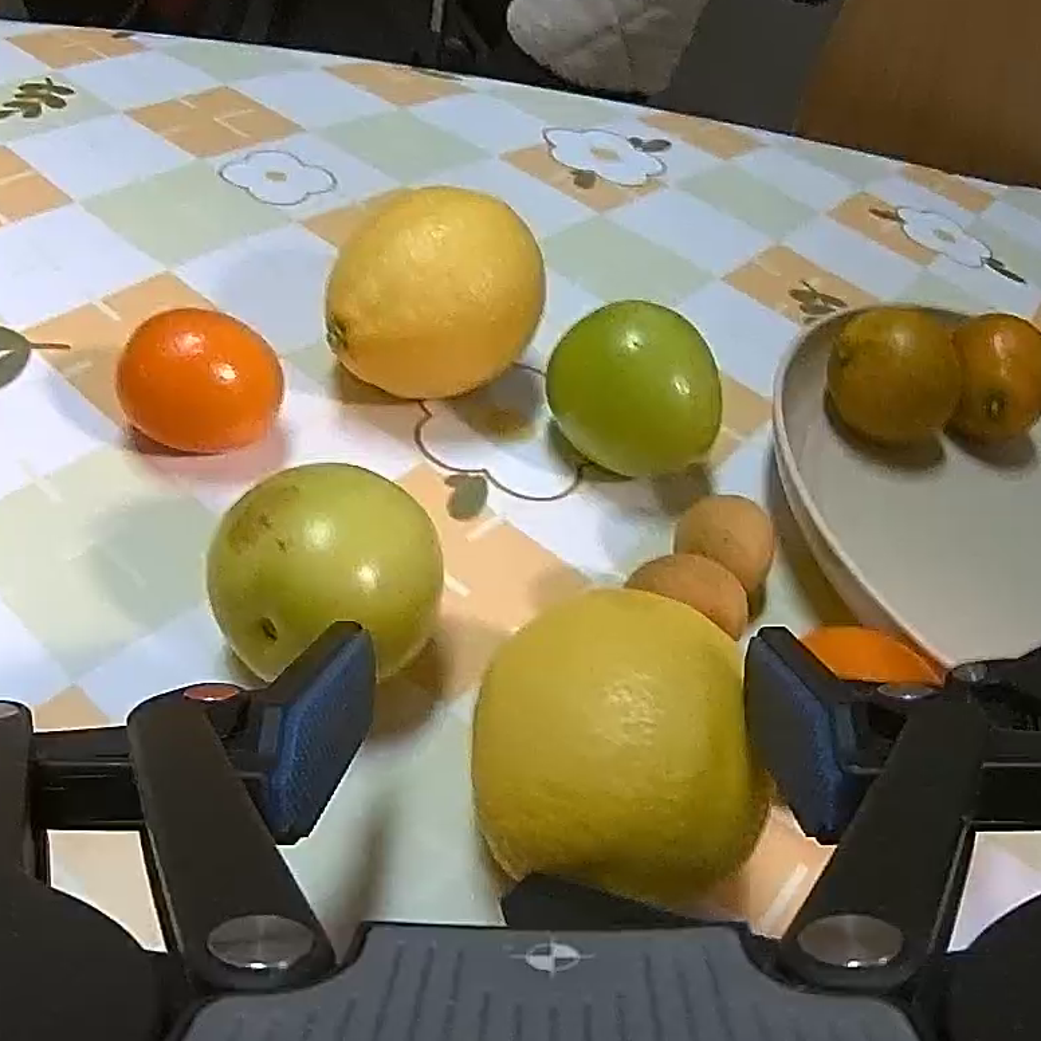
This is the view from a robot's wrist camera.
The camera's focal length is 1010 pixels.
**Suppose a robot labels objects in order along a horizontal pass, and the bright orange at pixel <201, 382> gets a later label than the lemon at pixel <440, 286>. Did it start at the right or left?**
right

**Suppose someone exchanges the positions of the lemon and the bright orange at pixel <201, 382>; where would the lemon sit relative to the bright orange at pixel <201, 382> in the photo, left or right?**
left

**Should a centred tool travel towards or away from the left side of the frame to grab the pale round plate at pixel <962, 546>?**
away from

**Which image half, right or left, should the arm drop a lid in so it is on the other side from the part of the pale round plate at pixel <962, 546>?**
left

